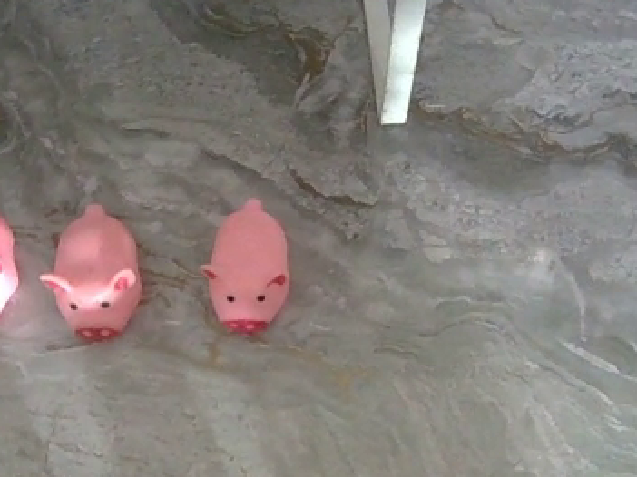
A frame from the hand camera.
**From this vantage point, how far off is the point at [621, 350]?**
280mm from the camera.

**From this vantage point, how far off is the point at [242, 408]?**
268mm from the camera.

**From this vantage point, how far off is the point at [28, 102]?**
335mm from the camera.

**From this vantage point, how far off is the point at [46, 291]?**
291mm from the camera.

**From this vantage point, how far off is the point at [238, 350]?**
279mm from the camera.

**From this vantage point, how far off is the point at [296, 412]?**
268mm from the camera.

